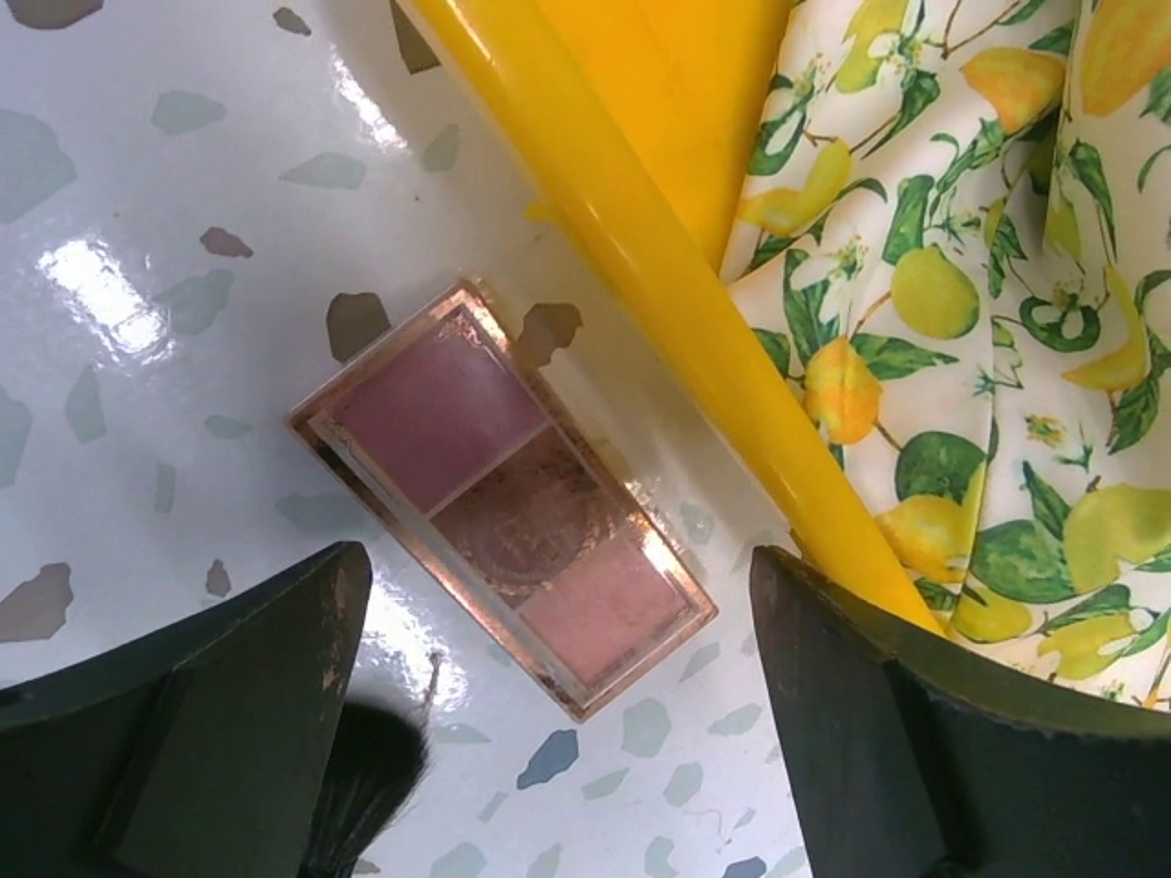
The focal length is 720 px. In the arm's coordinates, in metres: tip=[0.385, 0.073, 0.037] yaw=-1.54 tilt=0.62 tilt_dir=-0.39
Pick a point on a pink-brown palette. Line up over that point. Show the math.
Pink-brown palette: at (504, 496)
Spot straight below the gripper: (538, 529)
Gap right in the image ~ -0.008 m
Gap up in the image ~ 0.009 m
Image right, in the arm's axes = (cos(yaw), sin(yaw)) = (cos(-1.54), sin(-1.54)) = (0.031, -1.000)
Image up, in the arm's axes = (-sin(yaw), cos(yaw)) = (1.000, 0.031)
Move = gap right * image right + gap up * image up = -0.008 * (0.031, -1.000) + 0.009 * (1.000, 0.031) = (0.009, 0.008) m
New position = tip + move = (0.385, 0.073) + (0.009, 0.008) = (0.394, 0.081) m
Distance to move = sqrt(0.009**2 + 0.008**2) = 0.012 m
Lined up already (within 0.02 m)? 0.012 < 0.02, so yes
